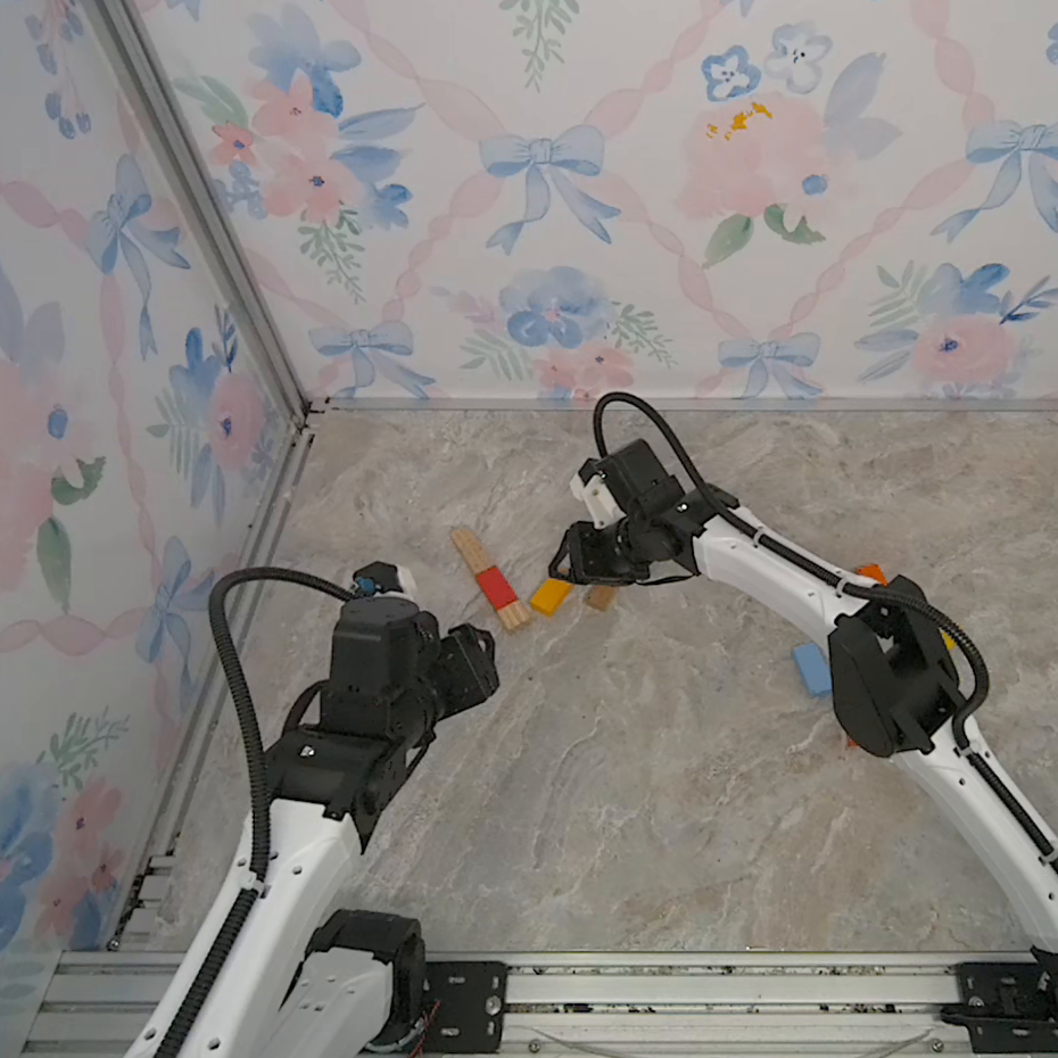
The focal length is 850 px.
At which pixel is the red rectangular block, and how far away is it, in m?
(494, 584), 1.041 m
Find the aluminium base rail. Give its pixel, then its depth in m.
(735, 1011), 0.770 m
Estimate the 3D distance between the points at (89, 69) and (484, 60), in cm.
38.3
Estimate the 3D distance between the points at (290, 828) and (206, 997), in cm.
10.1
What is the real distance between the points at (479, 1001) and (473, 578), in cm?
45.5
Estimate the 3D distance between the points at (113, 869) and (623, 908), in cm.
52.4
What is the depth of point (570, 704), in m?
0.945
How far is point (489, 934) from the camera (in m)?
0.801
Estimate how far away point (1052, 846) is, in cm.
67.1
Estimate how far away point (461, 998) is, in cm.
75.8
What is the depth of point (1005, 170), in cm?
100.0
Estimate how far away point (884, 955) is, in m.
0.798
